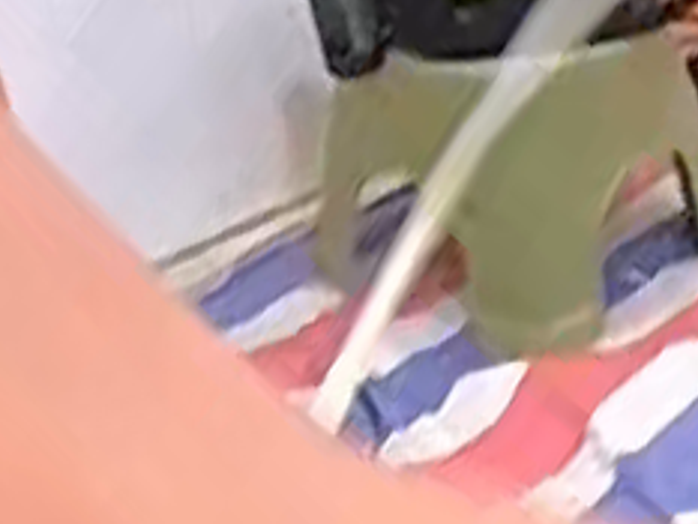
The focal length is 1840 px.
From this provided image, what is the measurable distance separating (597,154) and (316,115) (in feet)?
0.823

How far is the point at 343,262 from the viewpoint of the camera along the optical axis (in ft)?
5.700

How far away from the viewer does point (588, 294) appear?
162.7 cm

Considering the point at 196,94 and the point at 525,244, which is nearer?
the point at 525,244

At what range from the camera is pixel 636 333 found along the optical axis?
5.358 feet

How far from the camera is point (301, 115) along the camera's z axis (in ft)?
5.442

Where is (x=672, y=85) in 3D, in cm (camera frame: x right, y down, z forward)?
(28.0, -15.4, 162.6)

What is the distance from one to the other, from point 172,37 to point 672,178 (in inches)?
21.48

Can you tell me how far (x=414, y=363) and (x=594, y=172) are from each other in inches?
8.85

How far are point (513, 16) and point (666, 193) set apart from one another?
20.9cm

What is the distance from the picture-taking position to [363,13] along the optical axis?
1.569m

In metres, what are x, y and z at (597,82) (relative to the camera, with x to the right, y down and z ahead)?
(0.212, -0.154, 1.596)

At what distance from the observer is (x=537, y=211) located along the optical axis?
160.2cm

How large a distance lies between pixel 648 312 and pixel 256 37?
0.543 metres

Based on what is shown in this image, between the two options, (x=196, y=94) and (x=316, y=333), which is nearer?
(x=316, y=333)

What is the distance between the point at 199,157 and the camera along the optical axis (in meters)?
1.982

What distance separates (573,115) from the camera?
5.235 feet

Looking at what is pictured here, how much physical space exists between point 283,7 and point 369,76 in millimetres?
319

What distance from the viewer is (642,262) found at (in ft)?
5.402

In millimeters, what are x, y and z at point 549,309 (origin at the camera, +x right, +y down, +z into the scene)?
(175, 42, 1624)

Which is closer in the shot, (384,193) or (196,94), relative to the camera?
(384,193)
